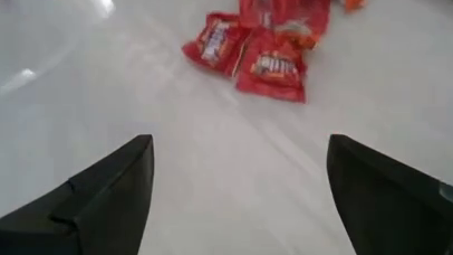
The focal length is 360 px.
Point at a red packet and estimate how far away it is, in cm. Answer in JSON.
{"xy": [212, 50], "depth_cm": 40.6}
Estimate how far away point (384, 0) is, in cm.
41.8
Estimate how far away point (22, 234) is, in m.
0.041
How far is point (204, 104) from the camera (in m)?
0.399
